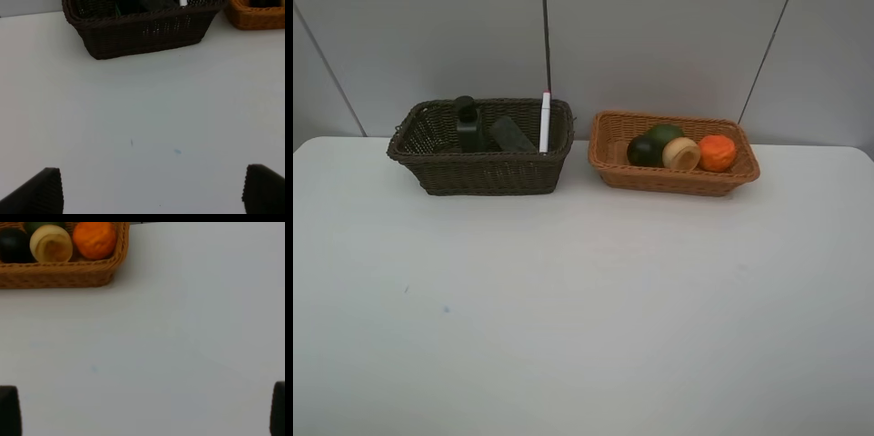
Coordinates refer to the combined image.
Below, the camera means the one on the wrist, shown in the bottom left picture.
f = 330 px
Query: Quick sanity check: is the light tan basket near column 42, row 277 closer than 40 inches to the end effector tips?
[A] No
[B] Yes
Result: B
